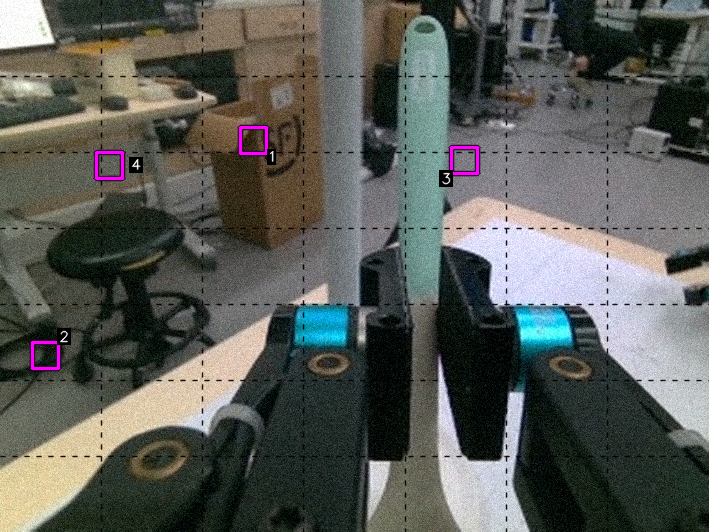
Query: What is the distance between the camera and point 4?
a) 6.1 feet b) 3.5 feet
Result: a)
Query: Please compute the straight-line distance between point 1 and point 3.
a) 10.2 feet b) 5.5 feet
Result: b)
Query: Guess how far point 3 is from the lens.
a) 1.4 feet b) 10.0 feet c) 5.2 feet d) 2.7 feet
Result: b)
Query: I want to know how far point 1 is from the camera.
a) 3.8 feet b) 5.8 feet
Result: b)
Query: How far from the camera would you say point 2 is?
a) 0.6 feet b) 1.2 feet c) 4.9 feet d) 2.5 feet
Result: c)
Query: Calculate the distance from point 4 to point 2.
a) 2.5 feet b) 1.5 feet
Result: a)
